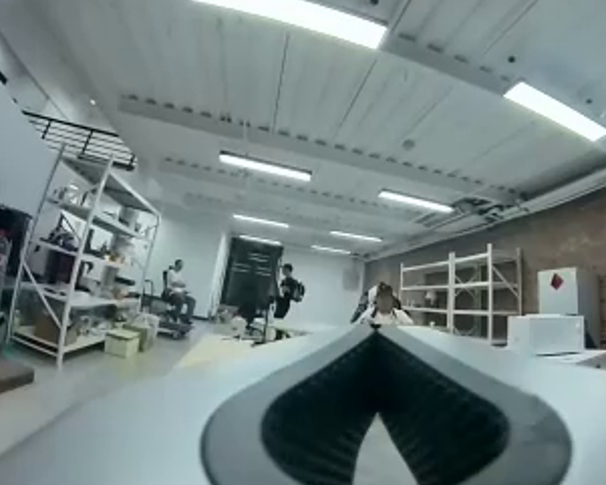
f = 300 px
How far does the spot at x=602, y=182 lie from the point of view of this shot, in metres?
about 2.48 m

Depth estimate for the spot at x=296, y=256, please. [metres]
about 6.70 m

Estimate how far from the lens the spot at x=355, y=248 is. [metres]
about 6.54 m

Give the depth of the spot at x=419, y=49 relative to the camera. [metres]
about 1.81 m

